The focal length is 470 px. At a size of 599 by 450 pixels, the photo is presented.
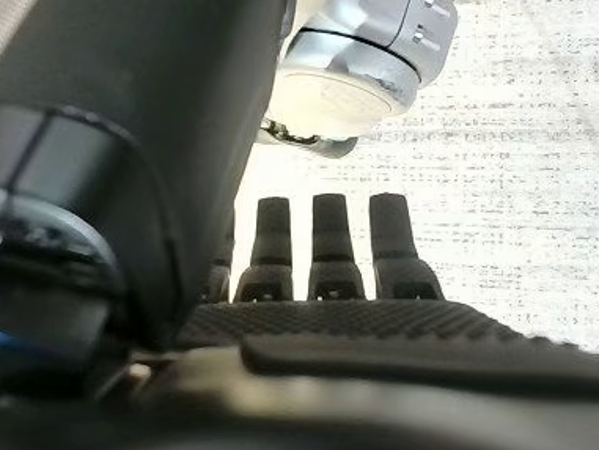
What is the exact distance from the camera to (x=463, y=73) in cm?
60.1

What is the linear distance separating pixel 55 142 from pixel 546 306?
25.88 inches

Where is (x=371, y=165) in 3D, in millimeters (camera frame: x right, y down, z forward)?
(93, -77, 619)

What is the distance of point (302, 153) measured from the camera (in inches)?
24.62

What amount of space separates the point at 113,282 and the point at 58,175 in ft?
0.044

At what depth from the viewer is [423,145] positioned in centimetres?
61.2

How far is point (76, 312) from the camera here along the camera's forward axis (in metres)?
0.053

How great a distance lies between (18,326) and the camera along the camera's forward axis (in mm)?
52

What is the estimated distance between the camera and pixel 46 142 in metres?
0.050

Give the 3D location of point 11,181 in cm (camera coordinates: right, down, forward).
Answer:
(-3.1, -0.5, 4.8)

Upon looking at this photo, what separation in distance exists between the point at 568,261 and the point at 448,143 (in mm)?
197

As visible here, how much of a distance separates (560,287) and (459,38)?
32.6cm

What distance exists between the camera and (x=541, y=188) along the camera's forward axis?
604 mm

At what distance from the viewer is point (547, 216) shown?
606 mm

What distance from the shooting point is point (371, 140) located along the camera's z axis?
0.617 m

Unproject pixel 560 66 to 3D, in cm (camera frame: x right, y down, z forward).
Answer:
(31.3, -19.2, 59.1)
